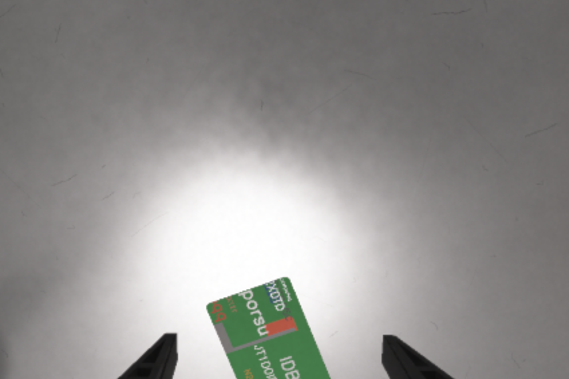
How far past the fingertips, in the pointing direction, is the card?
100mm
How far do I shift left or right to line up with the spot at (362, 255)?
55mm to the right
From the wrist camera's point of view, how high or low is the card relative to the gripper's aim?
66mm down
Project the fingertip-to-spot at (362, 255) vector onto the approach axis: how long is it?
99mm
